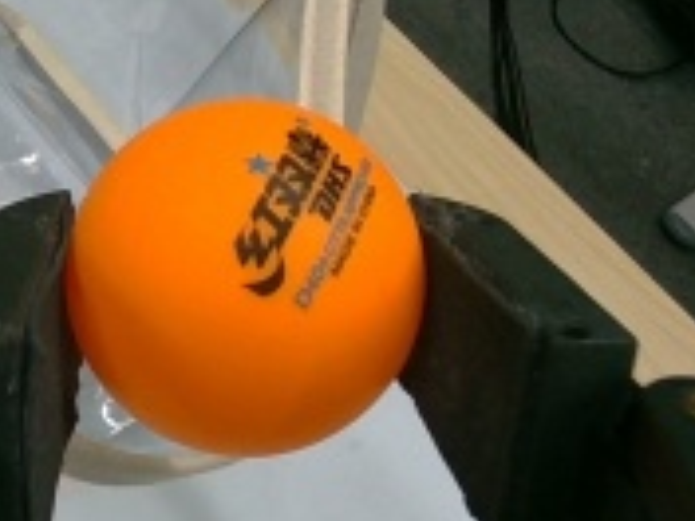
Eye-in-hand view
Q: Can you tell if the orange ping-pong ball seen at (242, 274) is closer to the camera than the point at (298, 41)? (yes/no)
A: yes
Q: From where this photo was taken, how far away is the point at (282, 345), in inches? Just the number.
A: 3
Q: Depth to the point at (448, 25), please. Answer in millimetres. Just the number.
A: 1497
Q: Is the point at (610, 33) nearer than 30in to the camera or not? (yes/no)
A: no
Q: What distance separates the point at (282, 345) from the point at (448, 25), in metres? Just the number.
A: 1.48
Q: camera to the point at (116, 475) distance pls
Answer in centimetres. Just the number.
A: 13
